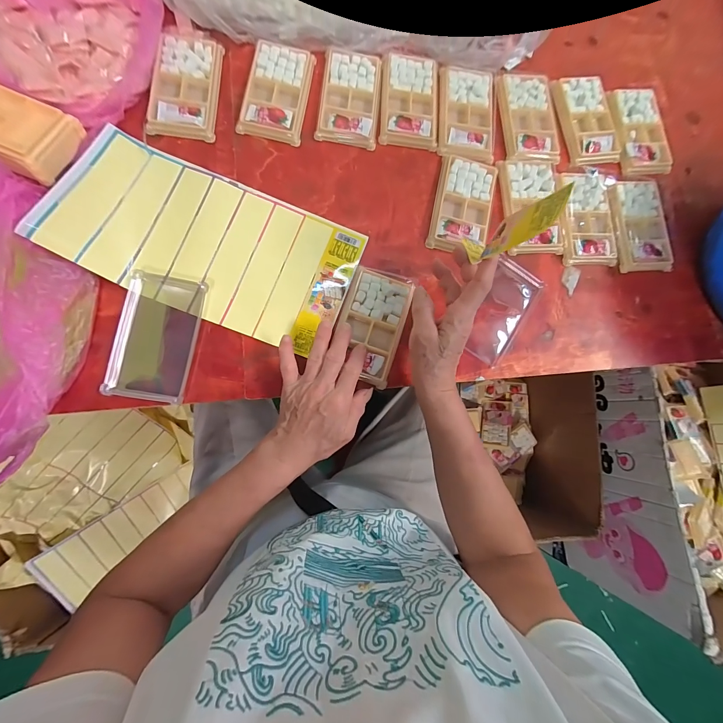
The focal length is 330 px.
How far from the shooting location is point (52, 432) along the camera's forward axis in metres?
0.663

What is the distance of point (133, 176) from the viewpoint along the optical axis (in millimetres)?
392

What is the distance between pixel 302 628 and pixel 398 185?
477 mm

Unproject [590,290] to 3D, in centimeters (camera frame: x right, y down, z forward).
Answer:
(32.1, -9.9, 45.6)

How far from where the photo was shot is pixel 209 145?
0.419 metres

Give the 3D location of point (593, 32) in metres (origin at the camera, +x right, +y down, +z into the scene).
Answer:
(0.367, -0.520, 0.515)

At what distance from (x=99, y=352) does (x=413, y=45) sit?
0.582 metres

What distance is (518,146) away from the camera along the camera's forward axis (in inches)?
18.00

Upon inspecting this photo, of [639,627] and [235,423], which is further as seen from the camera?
[639,627]

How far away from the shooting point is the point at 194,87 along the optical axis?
421 millimetres

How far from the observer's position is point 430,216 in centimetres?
43.6

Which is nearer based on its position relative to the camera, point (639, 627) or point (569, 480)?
point (569, 480)

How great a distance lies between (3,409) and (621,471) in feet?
3.054

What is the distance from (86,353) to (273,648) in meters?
0.353

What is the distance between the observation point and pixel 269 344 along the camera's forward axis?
391 mm

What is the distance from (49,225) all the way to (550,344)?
0.601 m

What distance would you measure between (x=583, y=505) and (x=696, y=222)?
1.786 ft

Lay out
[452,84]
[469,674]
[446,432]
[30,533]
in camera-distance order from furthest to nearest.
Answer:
[30,533], [452,84], [446,432], [469,674]

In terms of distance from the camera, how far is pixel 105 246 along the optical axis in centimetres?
36.9

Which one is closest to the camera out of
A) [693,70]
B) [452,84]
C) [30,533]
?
[452,84]

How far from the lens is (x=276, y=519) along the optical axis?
397 millimetres

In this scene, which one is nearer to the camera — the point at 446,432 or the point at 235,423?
the point at 446,432

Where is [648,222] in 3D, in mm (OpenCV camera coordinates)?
(411, -199, 465)
